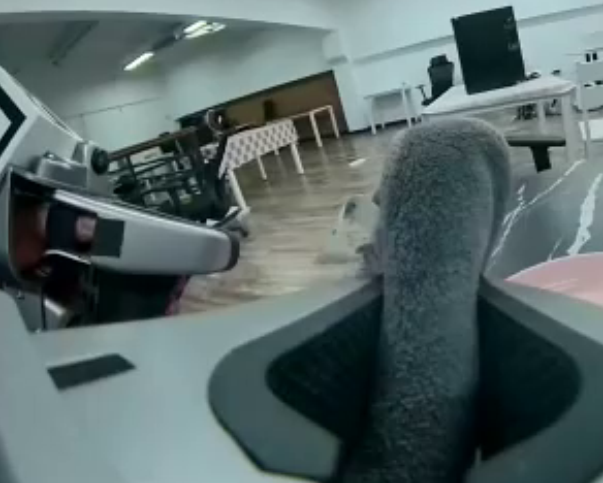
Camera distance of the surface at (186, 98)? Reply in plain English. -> Relative to the camera, the surface at (186, 98) sits at a depth of 243.7in.
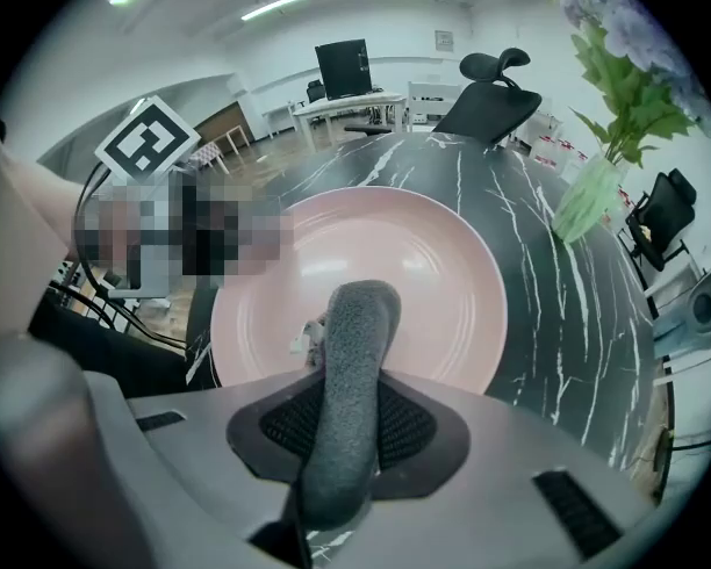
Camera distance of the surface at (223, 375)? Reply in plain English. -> Relative to the camera, the surface at (223, 375) sits at a depth of 4.3in.
